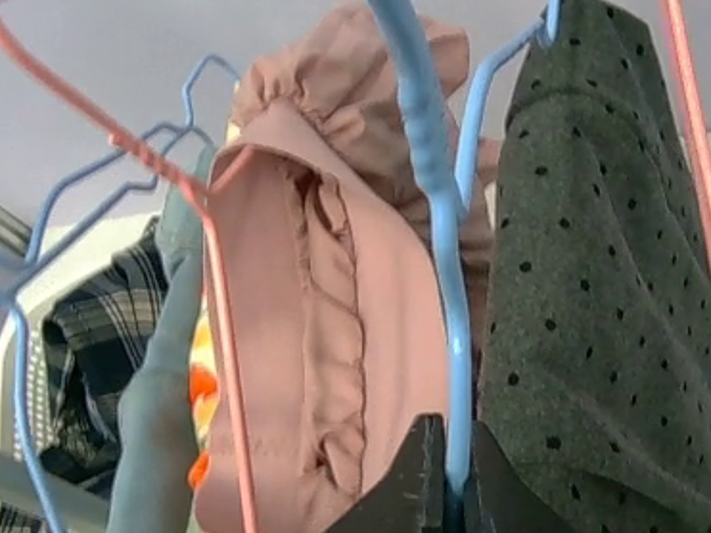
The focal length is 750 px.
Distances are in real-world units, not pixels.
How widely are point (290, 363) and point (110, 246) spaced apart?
2.453ft

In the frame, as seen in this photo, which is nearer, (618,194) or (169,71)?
(618,194)

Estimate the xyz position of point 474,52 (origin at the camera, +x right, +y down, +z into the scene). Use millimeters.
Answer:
(111, -196, 702)

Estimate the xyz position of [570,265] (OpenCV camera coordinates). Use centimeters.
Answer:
(7.0, 0.0, 24.1)

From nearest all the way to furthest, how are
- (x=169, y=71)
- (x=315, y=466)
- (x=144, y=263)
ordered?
(x=315, y=466) → (x=144, y=263) → (x=169, y=71)

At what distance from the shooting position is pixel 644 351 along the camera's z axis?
25.3 cm

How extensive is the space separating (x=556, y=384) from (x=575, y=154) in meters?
0.09

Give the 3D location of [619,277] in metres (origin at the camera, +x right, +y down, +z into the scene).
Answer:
(0.092, 0.003, 0.252)

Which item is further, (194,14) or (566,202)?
(194,14)

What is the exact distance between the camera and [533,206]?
0.25 m

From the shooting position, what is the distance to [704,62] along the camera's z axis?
0.66m

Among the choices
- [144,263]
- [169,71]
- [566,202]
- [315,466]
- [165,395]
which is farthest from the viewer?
[169,71]

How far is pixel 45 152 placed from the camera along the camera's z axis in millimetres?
948

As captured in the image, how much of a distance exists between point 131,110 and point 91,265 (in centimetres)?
24.6

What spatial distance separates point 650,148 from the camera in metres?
0.28

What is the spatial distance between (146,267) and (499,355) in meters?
0.53

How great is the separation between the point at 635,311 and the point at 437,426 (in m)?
0.15

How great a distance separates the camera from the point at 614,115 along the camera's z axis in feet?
0.89

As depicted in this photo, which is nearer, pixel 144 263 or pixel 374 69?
pixel 374 69

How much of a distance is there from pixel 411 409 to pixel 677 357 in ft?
0.35

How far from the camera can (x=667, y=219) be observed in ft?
0.94

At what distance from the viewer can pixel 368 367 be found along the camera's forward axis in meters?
0.31

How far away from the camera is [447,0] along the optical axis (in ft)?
2.17
